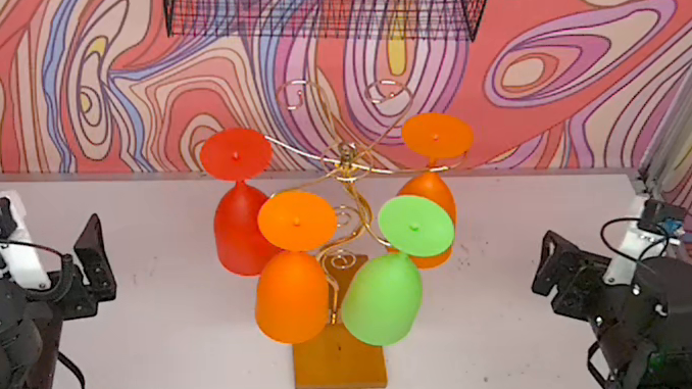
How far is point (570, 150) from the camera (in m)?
1.28
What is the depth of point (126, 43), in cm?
109.8
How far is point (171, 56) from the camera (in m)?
1.11
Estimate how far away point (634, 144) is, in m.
1.27
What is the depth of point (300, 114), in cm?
120.4
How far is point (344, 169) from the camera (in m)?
0.81
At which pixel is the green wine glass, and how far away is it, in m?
(382, 294), 0.804 m
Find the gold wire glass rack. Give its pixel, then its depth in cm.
(334, 361), 100.1 cm
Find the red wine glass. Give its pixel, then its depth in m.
(240, 153), 0.787 m
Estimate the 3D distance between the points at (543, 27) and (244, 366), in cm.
65.3
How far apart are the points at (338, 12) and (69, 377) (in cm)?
65.4
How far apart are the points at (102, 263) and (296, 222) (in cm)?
18.9
